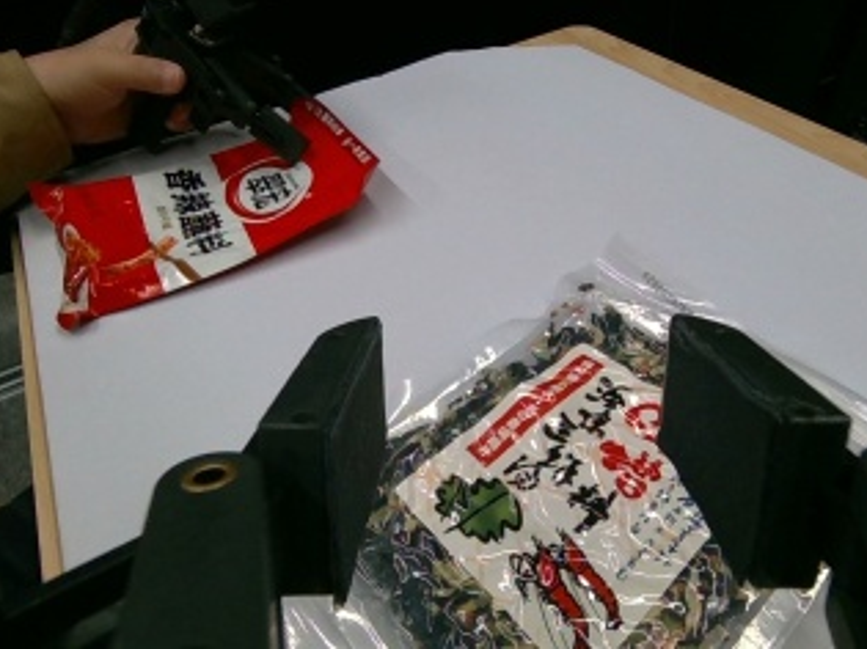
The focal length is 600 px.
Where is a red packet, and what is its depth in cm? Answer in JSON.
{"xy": [158, 229], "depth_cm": 39.7}
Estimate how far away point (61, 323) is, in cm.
34.3
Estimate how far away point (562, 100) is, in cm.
51.3
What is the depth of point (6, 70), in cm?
40.1
